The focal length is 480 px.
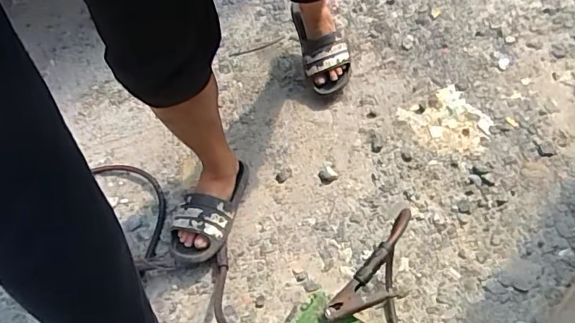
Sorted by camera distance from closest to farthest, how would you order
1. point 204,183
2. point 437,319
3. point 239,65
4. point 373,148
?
1. point 437,319
2. point 204,183
3. point 373,148
4. point 239,65

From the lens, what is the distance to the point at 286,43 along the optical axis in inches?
50.93

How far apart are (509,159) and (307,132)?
441mm

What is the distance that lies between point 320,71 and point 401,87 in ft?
0.660

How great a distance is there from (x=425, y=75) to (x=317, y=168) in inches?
14.66

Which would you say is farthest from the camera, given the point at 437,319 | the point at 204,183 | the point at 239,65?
the point at 239,65

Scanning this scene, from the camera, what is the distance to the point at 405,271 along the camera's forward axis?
0.890 m

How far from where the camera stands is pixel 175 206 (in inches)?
41.10

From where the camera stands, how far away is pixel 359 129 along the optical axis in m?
1.104

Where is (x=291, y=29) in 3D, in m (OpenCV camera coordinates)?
(0.012, -0.359, 1.319)

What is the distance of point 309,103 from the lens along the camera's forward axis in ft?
3.839

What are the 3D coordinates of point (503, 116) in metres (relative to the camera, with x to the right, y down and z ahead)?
(0.480, -0.099, 1.064)

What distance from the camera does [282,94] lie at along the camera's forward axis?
119.8 cm

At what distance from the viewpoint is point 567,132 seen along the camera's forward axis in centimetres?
101.1

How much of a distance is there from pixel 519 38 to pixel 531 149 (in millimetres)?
333

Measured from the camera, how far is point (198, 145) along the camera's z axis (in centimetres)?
92.5

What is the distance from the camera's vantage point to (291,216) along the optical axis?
99.3 cm

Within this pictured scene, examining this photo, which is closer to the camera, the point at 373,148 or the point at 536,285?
the point at 536,285

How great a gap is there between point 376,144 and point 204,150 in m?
0.385

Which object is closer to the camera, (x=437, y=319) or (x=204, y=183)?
(x=437, y=319)

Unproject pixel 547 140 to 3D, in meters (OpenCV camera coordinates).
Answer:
(0.552, -0.045, 1.010)

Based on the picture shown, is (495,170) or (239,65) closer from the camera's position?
(495,170)

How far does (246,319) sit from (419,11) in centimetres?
91.0
